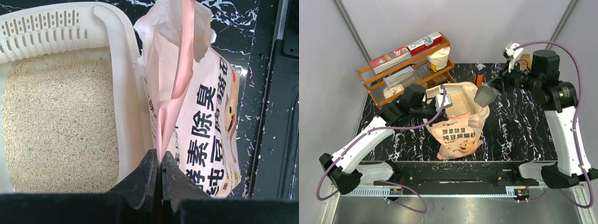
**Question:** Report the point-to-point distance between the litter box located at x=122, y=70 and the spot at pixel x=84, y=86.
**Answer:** Looks like 0.145 m.

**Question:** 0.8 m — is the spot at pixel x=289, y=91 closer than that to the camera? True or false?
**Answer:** True.

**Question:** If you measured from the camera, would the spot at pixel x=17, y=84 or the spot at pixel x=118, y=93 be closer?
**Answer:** The spot at pixel x=118, y=93 is closest.

